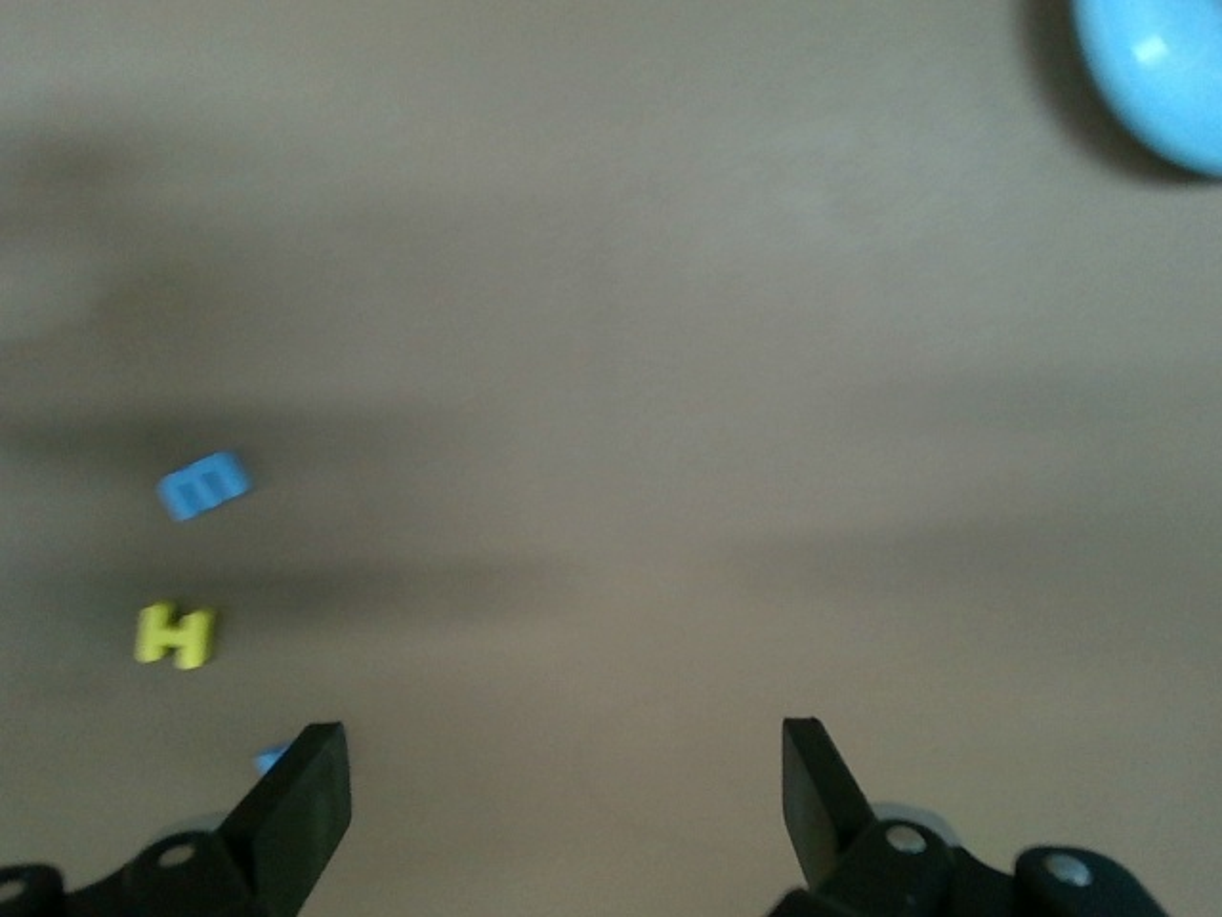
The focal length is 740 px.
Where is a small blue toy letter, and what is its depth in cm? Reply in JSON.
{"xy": [210, 482], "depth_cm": 36.5}
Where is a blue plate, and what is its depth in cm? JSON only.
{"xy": [1152, 52], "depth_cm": 34.3}
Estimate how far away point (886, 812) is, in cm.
43.9
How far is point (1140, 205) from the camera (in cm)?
36.9
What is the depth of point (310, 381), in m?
0.365
